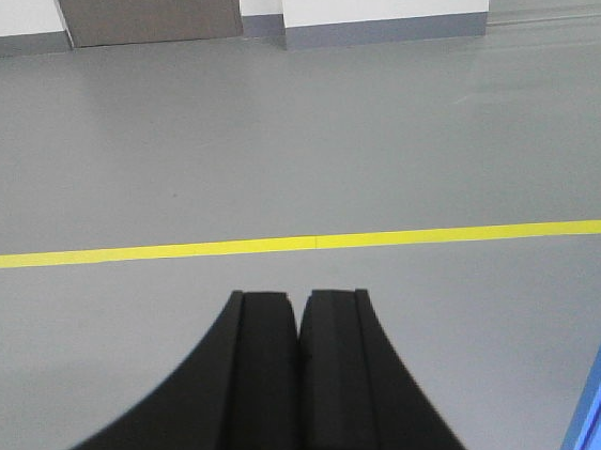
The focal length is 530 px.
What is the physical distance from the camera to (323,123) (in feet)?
6.420

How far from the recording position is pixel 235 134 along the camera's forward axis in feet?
6.432

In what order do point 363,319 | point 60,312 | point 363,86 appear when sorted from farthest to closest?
point 363,86 > point 60,312 > point 363,319

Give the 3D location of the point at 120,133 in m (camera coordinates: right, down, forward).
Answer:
(-0.700, -0.358, 2.052)

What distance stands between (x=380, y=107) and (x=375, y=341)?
1970 mm

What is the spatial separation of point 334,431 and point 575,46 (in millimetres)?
2600

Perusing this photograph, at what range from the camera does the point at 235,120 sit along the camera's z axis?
6.706 ft

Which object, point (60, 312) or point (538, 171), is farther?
point (538, 171)

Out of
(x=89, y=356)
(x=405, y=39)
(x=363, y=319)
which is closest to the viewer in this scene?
(x=363, y=319)

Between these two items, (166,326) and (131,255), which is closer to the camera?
(166,326)

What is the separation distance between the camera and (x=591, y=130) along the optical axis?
175.5 centimetres

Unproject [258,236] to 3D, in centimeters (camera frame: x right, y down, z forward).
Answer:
(-11.9, 3.3, 149.5)

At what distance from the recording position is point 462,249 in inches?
54.27

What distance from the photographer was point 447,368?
1.119 meters

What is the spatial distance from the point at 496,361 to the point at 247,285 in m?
0.589

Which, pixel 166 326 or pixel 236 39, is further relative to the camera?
pixel 236 39

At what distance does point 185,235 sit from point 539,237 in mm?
958

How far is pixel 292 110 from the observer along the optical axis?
2.065 metres

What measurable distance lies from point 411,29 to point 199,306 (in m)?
1.787

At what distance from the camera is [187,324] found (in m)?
1.272

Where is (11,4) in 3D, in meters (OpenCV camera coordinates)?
(-1.487, -1.134, 2.689)

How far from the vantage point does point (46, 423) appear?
1107 millimetres

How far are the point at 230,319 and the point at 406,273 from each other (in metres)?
1.250
